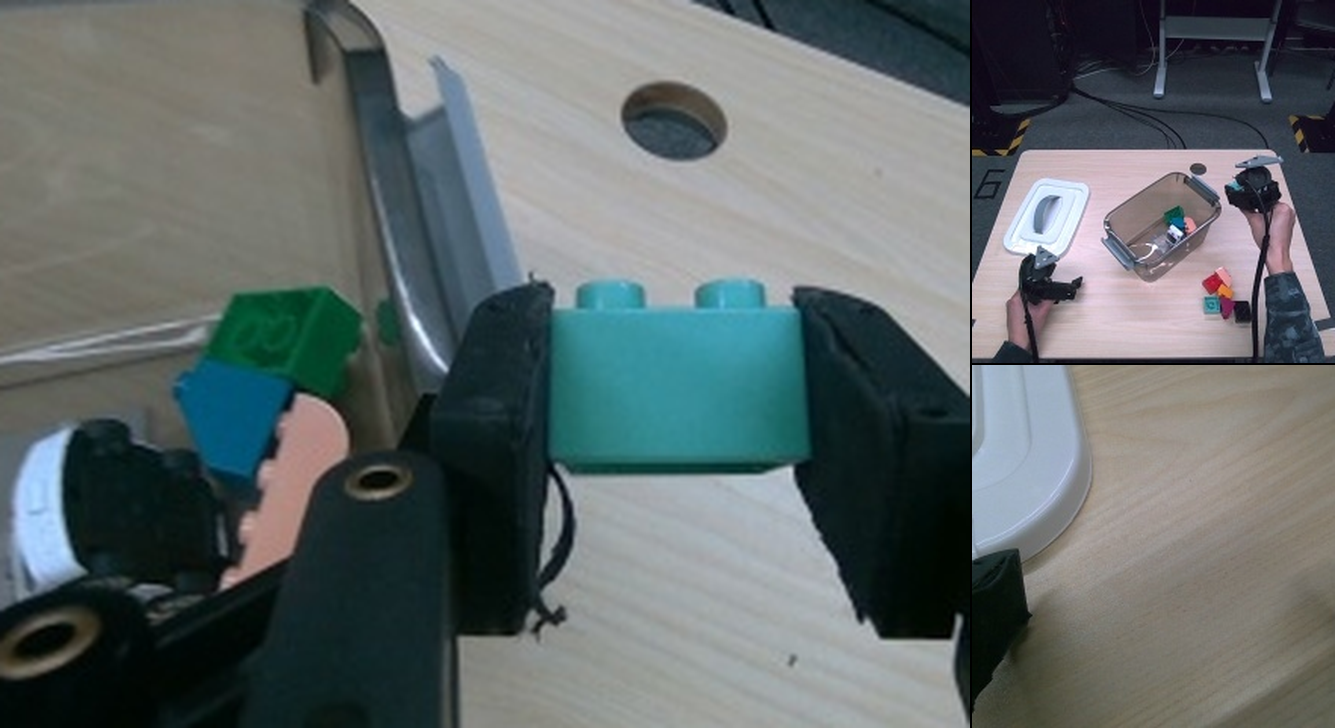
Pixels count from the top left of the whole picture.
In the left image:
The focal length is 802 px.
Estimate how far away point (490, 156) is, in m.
0.347
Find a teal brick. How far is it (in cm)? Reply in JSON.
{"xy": [674, 376], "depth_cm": 9.5}
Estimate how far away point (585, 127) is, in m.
0.362
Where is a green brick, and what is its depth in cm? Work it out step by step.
Location: (284, 336)
Opposite edges: (273, 374), (300, 290)
Size in the image = √((300 - 273)² + (374 - 290)²) = 88 px
True size ≈ 3.0 cm
Depth = focal length × true size / size in the image = 802 × 3.0 / 88 = 27.3 cm
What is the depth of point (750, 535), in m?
0.273
